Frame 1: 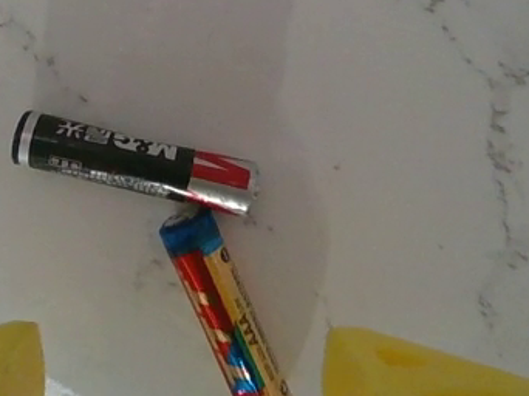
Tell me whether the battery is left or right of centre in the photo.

Left.

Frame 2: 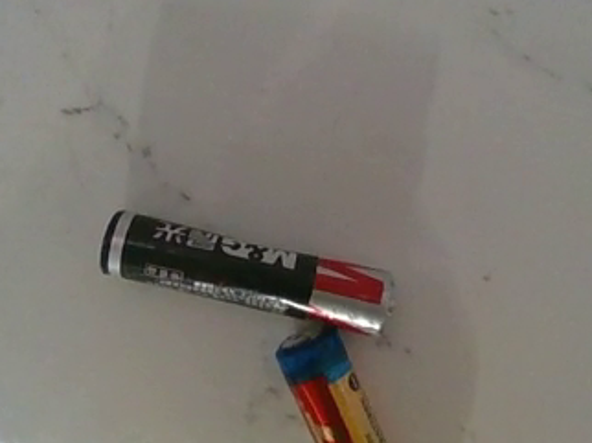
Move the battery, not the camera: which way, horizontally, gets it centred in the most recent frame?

Right.

